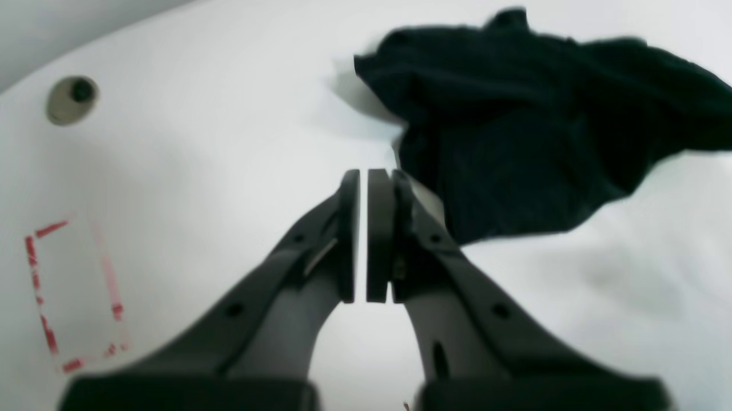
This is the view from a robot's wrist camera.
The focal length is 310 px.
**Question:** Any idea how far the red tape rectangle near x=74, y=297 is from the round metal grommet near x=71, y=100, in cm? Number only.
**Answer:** 24

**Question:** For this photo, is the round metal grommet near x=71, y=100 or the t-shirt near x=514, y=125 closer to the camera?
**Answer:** t-shirt

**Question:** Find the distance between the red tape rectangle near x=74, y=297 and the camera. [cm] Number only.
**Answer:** 31

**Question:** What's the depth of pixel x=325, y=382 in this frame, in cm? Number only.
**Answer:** 29

